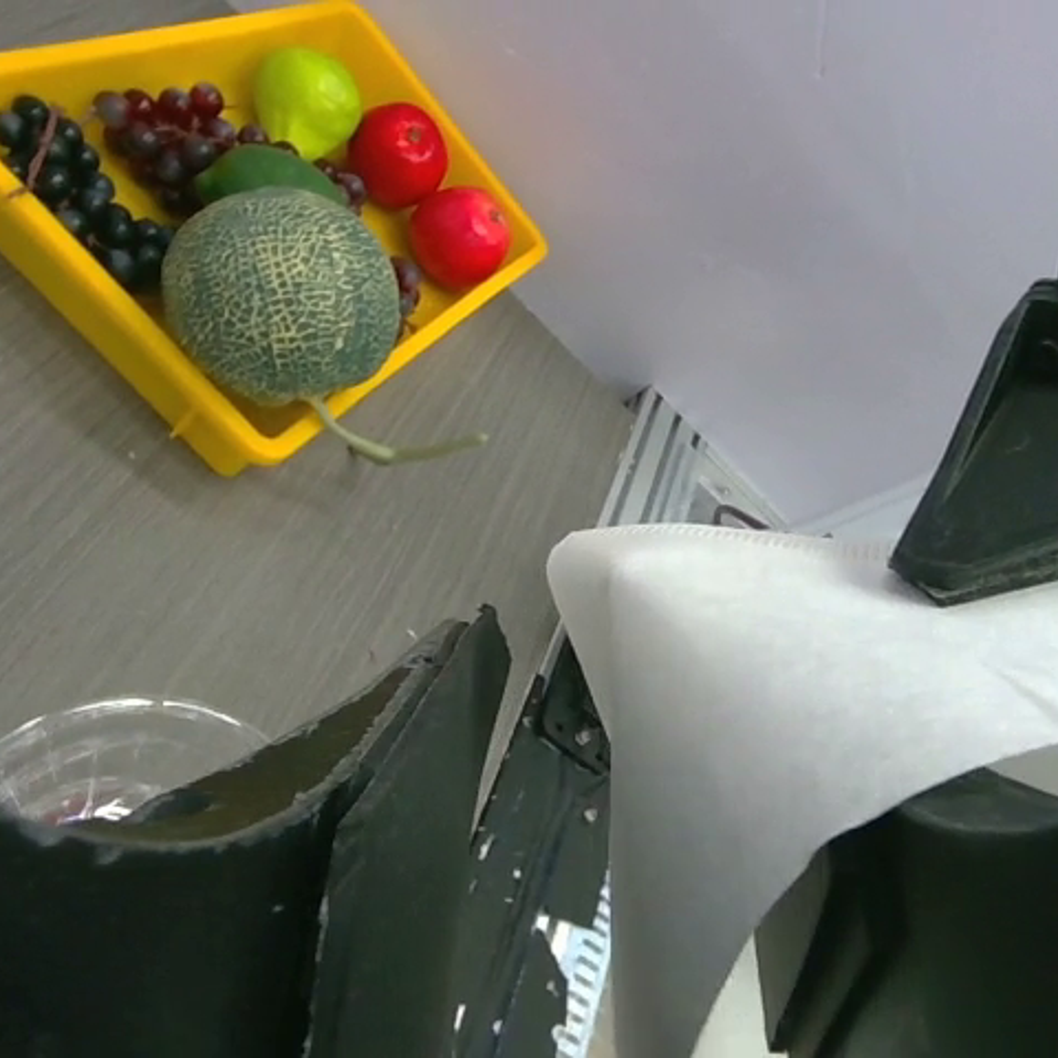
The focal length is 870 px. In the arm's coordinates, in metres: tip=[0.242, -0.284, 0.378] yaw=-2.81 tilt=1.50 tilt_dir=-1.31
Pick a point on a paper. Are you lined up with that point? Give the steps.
Paper: pixel (752, 693)
Going straight down, the gripper lands at: (42, 923)
Gap right in the picture ≈ -0.006 m (as if seen from straight overhead; perspective puts the point's pixel right of the landing spot)
Gap up in the picture ≈ -0.022 m (as if seen from straight overhead; perspective puts the point's pixel above the landing spot)
Picture right, in the arm's axes = (cos(yaw), sin(yaw)) = (cos(-2.81), sin(-2.81)) = (-0.946, -0.326)
Picture up, in the arm's axes = (-sin(yaw), cos(yaw)) = (0.326, -0.946)
Move = gap right × picture right + gap up × picture up = -0.006 × (-0.946, -0.326) + (-0.022) × (0.326, -0.946) = (-0.001, 0.023) m
New position = tip + move = (0.242, -0.284) + (-0.001, 0.023) = (0.241, -0.261) m
Distance to move = √((-0.001)² + 0.023²) = 0.023 m
Lined up (within 0.02 m)? 0.023 ≥ 0.02, so no
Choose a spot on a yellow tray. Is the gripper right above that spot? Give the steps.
Yellow tray: pixel (234, 435)
Going straight down, the gripper lands at: (42, 923)
Gap right in the picture ≈ 0.000 m
Gap up in the picture ≈ 0.231 m
Picture right, in the arm's axes = (cos(yaw), sin(yaw)) = (cos(-2.81), sin(-2.81)) = (-0.946, -0.326)
Picture up, in the arm's axes = (-sin(yaw), cos(yaw)) = (0.326, -0.946)
Move = gap right × picture right + gap up × picture up = 0.000 × (-0.946, -0.326) + 0.231 × (0.326, -0.946) = (0.075, -0.219) m
New position = tip + move = (0.242, -0.284) + (0.075, -0.219) = (0.317, -0.503) m
Distance to move = √(0.075² + (-0.219)²) = 0.231 m
Lined up (within 0.02 m)? 0.231 ≥ 0.02, so no
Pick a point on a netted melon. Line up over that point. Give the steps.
Netted melon: pixel (278, 281)
Going straight down, the gripper lands at: (42, 923)
Gap right in the picture ≈ -0.020 m (as if seen from straight overhead; perspective puts the point's pixel right of the landing spot)
Gap up in the picture ≈ 0.270 m
Picture right, in the arm's axes = (cos(yaw), sin(yaw)) = (cos(-2.81), sin(-2.81)) = (-0.946, -0.326)
Picture up, in the arm's axes = (-sin(yaw), cos(yaw)) = (0.326, -0.946)
Move = gap right × picture right + gap up × picture up = -0.020 × (-0.946, -0.326) + 0.270 × (0.326, -0.946) = (0.107, -0.249) m
New position = tip + move = (0.242, -0.284) + (0.107, -0.249) = (0.349, -0.533) m
Distance to move = √(0.107² + (-0.249)²) = 0.271 m
Already lined up (within 0.02 m)? 0.271 ≥ 0.02, so no
